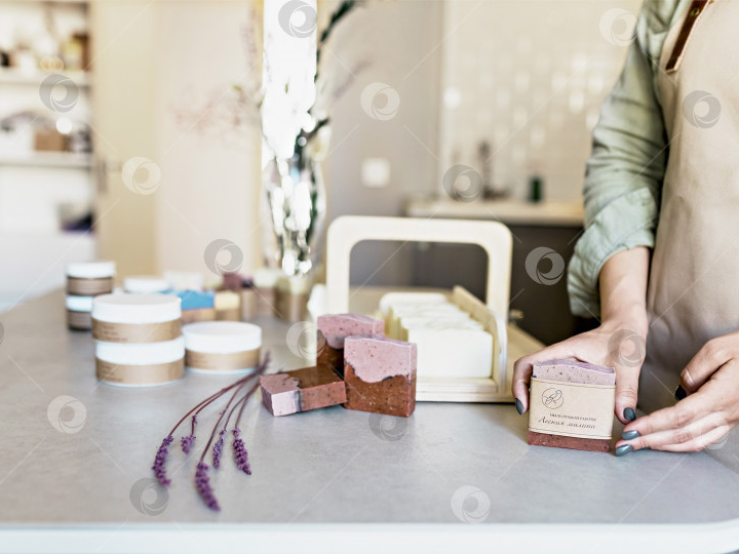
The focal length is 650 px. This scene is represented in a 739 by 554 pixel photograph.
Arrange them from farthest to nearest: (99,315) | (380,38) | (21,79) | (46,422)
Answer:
(21,79)
(380,38)
(99,315)
(46,422)

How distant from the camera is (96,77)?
3.81 metres

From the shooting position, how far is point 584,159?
3.36 m

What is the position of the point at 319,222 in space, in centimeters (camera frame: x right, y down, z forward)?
(-11, -12, 147)

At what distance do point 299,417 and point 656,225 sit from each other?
2.07 feet

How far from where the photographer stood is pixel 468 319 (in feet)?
3.22

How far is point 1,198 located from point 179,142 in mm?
1185

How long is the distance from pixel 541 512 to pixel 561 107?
3.10 meters

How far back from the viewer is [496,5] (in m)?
3.20

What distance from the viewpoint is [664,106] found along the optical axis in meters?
1.00

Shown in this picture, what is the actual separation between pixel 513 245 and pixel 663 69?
1625 mm

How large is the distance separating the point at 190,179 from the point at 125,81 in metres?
0.90

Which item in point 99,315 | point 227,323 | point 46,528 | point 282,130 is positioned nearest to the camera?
point 46,528

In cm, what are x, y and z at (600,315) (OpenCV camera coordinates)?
(36, 6, 102)

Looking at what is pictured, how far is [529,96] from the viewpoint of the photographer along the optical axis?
3327mm

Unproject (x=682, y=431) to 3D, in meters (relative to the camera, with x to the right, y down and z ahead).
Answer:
(0.33, 0.17, 0.70)

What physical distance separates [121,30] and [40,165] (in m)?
0.95

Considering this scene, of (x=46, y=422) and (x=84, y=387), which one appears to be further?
(x=84, y=387)

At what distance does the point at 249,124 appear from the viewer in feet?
5.05

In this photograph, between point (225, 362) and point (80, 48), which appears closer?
point (225, 362)

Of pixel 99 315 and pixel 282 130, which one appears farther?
pixel 282 130

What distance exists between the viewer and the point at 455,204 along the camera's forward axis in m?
2.87

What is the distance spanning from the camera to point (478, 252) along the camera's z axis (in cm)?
271
